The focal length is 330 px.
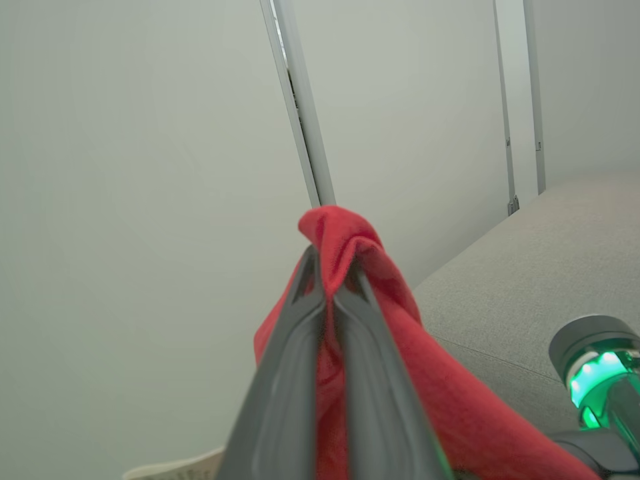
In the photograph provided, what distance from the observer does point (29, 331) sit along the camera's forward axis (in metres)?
0.478

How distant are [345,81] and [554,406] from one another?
765 millimetres

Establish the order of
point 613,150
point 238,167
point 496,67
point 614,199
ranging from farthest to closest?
point 496,67
point 613,150
point 614,199
point 238,167

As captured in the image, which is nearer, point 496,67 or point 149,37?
point 149,37

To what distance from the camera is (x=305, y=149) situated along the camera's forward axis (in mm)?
753

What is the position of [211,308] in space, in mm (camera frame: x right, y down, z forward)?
(-208, 132, 647)

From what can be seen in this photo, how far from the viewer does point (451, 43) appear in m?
1.070

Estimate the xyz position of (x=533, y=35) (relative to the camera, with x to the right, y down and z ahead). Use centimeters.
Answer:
(80.2, -77.2, 113.6)

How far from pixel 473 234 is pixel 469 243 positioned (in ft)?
0.136

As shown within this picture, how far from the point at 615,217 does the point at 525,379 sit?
53.4cm

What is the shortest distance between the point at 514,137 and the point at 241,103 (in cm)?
124.1

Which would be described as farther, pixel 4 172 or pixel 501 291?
pixel 501 291

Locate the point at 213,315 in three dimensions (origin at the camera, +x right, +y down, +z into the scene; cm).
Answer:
(-20.5, 14.6, 65.2)

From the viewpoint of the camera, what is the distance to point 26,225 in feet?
1.527

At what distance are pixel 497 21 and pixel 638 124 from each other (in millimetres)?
650

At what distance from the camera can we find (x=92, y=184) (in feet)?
1.669

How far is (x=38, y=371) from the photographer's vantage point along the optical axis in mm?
488

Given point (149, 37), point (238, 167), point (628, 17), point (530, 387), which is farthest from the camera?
point (628, 17)

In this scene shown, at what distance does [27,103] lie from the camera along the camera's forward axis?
45.0 cm

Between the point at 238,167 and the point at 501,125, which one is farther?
the point at 501,125

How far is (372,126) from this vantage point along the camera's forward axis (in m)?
0.875

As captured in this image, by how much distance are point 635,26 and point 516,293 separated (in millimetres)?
1076

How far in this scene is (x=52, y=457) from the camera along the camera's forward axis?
0.506 m
